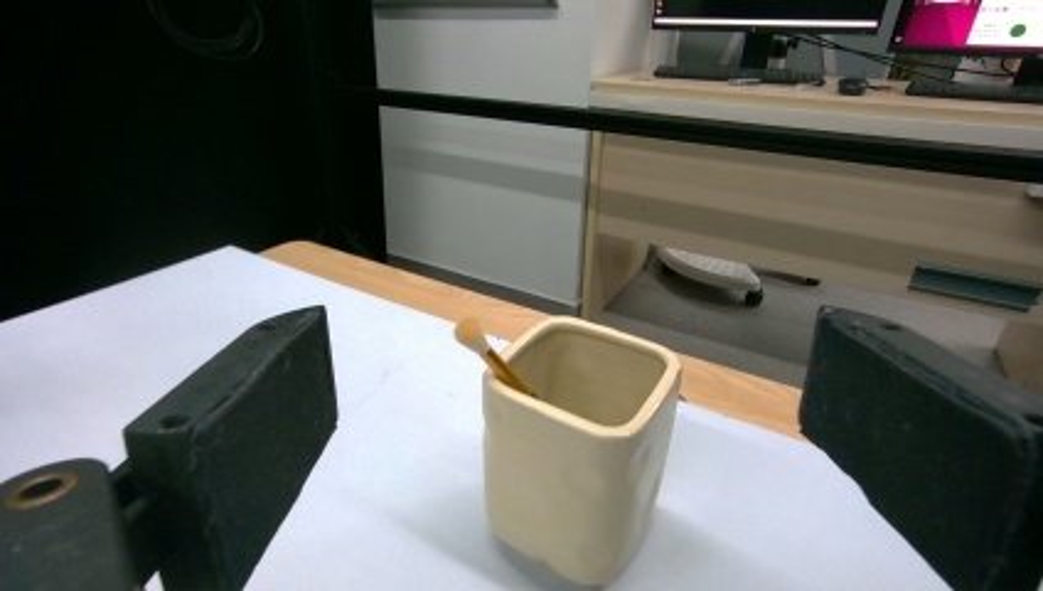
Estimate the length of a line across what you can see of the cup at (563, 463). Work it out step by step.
Actual size ≈ 12.3 cm
Edge pixels: (541, 559), (596, 327)
Size in the image = √((596 - 541)² + (559 - 327)²) = 238 px
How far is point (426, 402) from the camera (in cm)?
40.4
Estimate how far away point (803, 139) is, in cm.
92.5
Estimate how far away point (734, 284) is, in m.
1.810
